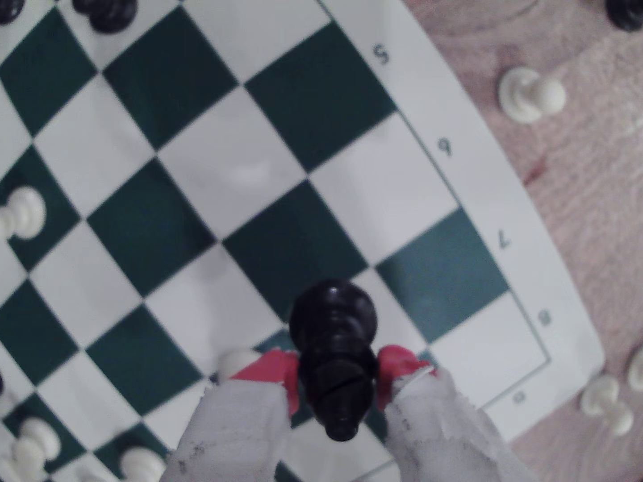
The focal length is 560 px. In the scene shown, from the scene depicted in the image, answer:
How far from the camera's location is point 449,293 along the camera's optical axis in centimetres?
19.2

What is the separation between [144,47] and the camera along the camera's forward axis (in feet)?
0.562

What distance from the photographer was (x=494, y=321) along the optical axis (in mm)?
194

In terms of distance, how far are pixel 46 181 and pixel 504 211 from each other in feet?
0.552

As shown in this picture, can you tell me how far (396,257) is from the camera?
18.9 centimetres

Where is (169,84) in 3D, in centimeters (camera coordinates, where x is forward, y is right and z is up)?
(17.5, -5.2, 5.4)

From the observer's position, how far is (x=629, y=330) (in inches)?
7.74

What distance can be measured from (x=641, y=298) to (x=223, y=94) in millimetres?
182

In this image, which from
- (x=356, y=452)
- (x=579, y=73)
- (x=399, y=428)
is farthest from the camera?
(x=356, y=452)

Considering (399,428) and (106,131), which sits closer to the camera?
(399,428)

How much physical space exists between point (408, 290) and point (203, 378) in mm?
84

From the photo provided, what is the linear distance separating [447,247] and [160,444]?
14.1 centimetres

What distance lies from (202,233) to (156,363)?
0.056m

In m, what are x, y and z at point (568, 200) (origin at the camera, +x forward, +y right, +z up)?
(0.184, 0.090, 0.015)

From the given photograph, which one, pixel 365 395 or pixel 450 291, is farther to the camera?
pixel 450 291

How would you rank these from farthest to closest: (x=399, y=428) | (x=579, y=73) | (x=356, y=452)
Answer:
(x=356, y=452) > (x=579, y=73) > (x=399, y=428)

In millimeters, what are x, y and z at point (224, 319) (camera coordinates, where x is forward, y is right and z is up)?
(195, -35, -28)

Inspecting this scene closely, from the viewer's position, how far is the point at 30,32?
168 millimetres

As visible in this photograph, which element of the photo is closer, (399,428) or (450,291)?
(399,428)

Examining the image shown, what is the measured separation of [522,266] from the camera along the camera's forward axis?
0.621ft

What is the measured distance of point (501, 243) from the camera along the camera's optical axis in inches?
7.37

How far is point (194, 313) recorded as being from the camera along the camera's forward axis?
195 millimetres

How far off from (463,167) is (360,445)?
0.377 ft
